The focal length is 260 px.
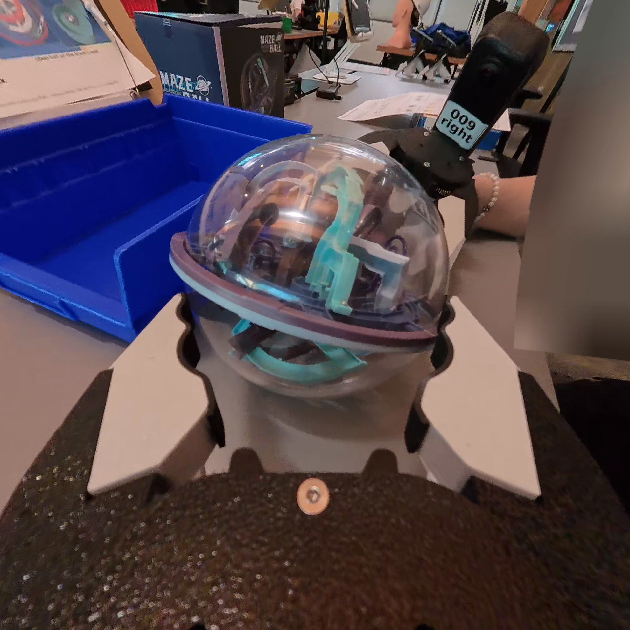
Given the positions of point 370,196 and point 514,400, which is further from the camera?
point 370,196

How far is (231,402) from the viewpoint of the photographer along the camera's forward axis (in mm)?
197

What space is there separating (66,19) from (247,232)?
1.318ft

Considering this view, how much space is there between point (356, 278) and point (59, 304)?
0.213 meters

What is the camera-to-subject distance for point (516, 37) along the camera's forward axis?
0.169 metres

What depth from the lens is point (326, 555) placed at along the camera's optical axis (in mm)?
43

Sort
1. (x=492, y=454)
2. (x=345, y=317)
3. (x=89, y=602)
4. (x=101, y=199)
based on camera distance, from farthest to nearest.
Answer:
(x=101, y=199), (x=345, y=317), (x=492, y=454), (x=89, y=602)

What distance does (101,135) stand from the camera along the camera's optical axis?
29.3 centimetres

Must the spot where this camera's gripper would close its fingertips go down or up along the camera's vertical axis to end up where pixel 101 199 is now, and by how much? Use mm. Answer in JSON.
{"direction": "up", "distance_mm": 121}

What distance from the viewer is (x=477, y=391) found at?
76 mm

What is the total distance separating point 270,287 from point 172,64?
56.0 centimetres

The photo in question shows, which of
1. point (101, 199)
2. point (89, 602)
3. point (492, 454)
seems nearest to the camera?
point (89, 602)

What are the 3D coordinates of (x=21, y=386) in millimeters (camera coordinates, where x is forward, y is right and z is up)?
(191, -212, -51)

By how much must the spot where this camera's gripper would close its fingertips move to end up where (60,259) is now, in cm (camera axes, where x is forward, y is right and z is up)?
(12.2, -26.5, 4.3)

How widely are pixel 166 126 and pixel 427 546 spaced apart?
48.4cm

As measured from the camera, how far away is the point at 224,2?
2717 millimetres

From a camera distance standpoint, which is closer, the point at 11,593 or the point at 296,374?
the point at 11,593

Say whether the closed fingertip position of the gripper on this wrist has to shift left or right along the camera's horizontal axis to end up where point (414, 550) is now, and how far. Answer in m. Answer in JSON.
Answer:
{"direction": "right", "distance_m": 0.016}

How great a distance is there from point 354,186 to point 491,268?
30.3 cm

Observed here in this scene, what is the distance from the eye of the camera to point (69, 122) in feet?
0.867

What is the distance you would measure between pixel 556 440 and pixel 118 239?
38.9 centimetres

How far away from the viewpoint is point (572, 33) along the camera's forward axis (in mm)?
1120

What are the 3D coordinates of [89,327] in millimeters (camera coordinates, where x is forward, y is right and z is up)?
(227, -194, -11)

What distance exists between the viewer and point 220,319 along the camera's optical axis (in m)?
0.109

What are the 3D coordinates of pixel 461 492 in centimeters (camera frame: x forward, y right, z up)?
(6.1, 3.4, -4.1)

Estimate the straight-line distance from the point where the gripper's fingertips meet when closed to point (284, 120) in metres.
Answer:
0.280
